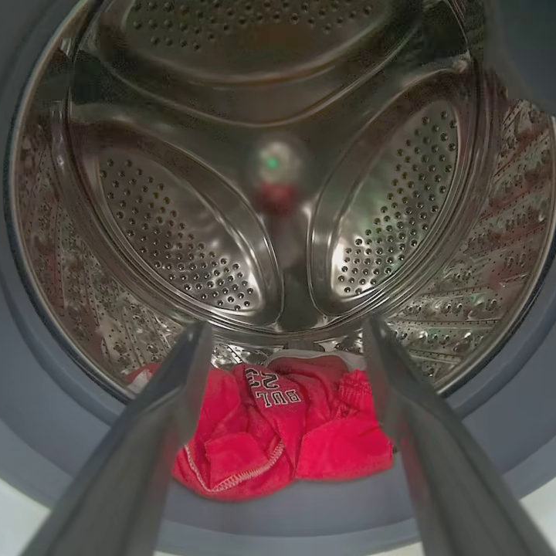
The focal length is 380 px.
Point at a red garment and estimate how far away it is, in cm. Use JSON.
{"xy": [287, 429], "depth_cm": 25.3}
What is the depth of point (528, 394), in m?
0.195
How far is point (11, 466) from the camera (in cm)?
18.0
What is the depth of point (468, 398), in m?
0.231
